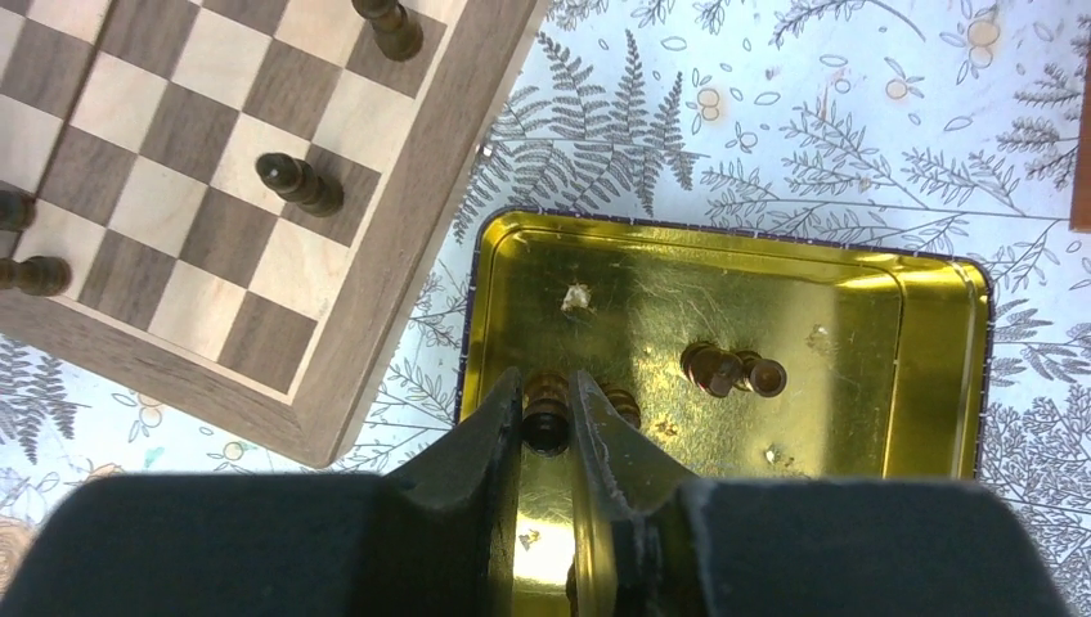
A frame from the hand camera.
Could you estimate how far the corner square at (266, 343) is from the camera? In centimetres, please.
approximately 21 cm

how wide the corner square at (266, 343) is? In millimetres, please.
approximately 29 mm

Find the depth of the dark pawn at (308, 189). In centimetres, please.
approximately 18 cm

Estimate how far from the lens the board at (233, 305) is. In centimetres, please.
approximately 21 cm

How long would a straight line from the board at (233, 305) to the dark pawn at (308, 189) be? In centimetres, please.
approximately 6 cm

